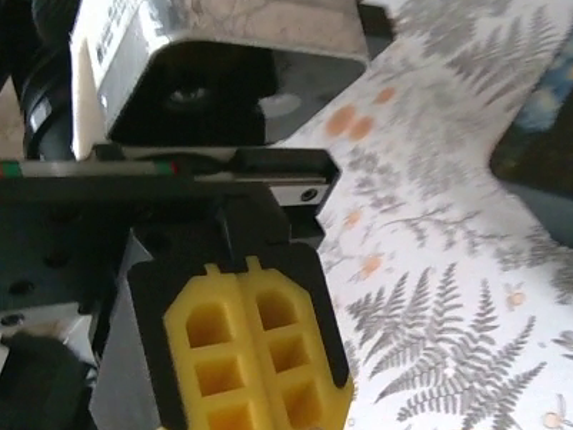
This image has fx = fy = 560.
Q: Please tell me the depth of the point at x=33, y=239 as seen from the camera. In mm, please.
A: 131
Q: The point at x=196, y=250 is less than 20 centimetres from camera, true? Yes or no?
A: yes
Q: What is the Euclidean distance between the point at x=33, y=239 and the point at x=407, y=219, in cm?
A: 31.6
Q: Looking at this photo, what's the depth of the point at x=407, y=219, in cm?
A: 41.1
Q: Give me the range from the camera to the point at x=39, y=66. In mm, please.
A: 187
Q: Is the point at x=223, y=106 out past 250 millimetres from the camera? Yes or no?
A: no
